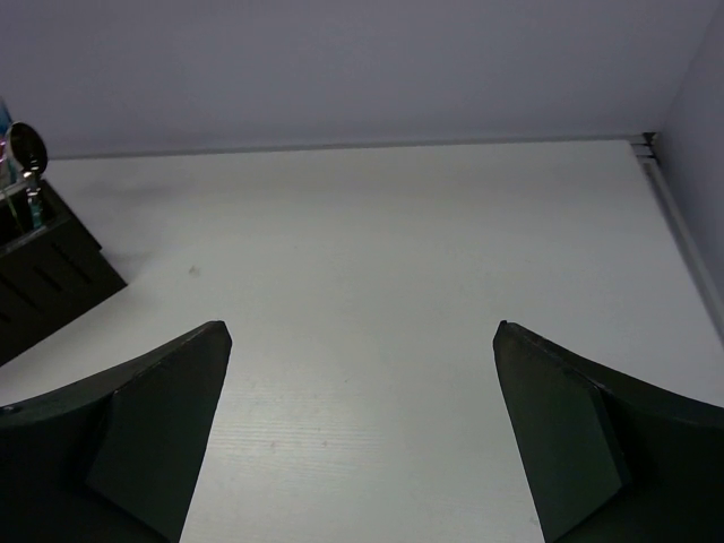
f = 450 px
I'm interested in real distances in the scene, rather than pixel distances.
Query: Determine the distance from pixel (441, 95) to pixel (372, 390).
Result: About 45.5cm
Query: What's the camera depth reading for pixel (566, 101)?
Result: About 65.7cm
Query: From where this photo was taken, how far away is pixel (441, 95)?
Result: About 67.1cm
Query: If you measured from the camera, would pixel (372, 390) or pixel (277, 96) be closer?
Result: Pixel (372, 390)
Query: For this image, determine the depth of pixel (630, 485).
Result: About 7.3cm
Query: depth from camera for pixel (514, 141)
Result: About 71.4cm
Query: From pixel (514, 141), how far is pixel (630, 485)?
Result: About 71.5cm
Query: What's the length of the vector from pixel (277, 96) to pixel (568, 367)?
Result: About 69.5cm
